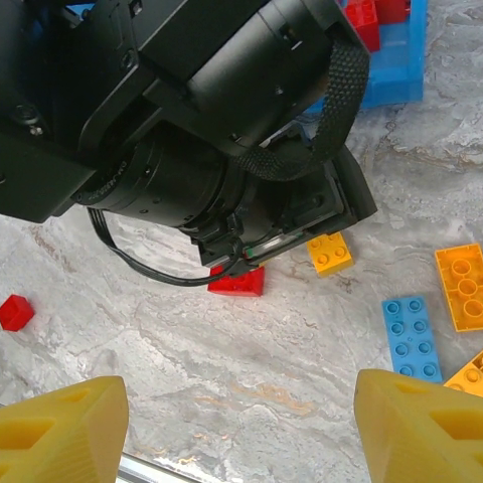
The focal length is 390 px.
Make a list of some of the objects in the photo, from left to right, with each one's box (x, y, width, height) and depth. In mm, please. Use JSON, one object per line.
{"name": "blue toy brick", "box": [306, 0, 122, 115], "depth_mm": 335}
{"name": "blue toy brick", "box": [382, 296, 61, 87], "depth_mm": 298}

